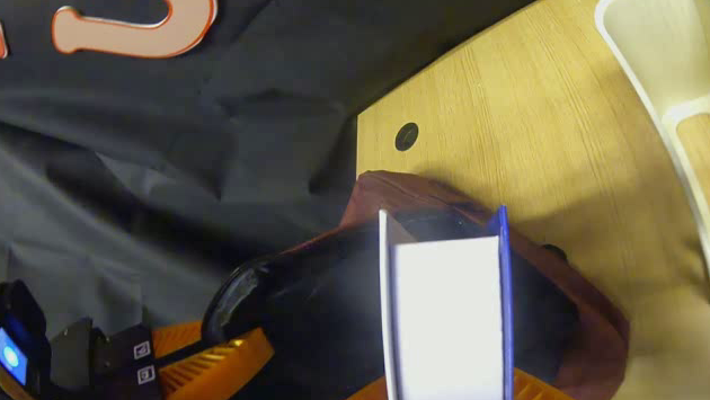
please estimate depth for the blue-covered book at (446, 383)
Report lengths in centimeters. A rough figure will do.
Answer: 9 cm
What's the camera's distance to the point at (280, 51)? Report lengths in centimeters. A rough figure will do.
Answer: 51 cm
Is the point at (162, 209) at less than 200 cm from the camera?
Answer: Yes
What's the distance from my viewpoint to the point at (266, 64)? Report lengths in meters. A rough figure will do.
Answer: 0.54 m
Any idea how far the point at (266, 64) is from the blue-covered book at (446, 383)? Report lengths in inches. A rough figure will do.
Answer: 23 in
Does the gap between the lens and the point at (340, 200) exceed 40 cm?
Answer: Yes
